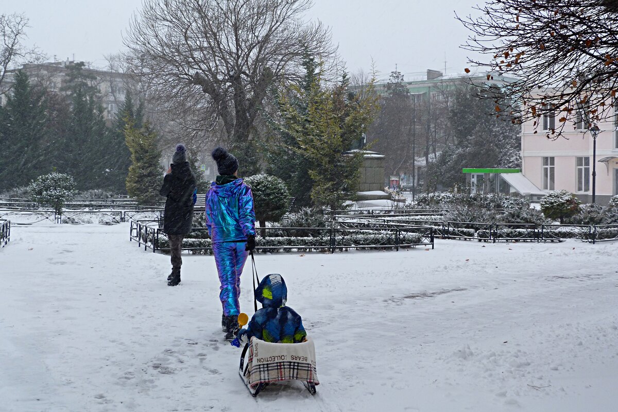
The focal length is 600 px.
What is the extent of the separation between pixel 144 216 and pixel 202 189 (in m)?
8.54

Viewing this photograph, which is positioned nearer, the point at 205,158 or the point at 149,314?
the point at 149,314

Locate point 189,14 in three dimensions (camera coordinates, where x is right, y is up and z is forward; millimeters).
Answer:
(-5575, 8932, 27844)

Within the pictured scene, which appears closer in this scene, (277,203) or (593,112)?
(593,112)

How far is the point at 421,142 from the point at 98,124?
120 feet

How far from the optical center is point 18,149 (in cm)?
3897

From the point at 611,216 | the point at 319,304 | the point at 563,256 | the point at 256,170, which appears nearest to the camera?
the point at 319,304

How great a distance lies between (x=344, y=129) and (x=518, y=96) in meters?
14.0

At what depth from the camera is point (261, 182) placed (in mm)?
16094

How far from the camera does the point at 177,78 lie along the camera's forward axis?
90.8ft

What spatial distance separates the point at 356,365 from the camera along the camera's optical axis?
18.0 feet

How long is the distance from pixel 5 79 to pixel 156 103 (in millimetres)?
58925

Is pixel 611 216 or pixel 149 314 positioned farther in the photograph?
pixel 611 216

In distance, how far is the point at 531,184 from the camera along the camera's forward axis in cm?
4550

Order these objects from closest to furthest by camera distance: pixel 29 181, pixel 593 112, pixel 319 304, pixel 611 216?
1. pixel 593 112
2. pixel 319 304
3. pixel 611 216
4. pixel 29 181

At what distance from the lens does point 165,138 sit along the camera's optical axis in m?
33.5

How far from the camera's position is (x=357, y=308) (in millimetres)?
8094

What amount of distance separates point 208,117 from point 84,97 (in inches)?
1090

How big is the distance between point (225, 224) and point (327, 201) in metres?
15.8

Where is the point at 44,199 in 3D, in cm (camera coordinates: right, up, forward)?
(-1093, 29, 2472)

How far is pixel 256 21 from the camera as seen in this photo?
93.1 ft

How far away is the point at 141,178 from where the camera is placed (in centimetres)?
3434

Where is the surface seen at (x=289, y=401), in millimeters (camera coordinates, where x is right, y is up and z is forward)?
(-150, -1487, 4539)
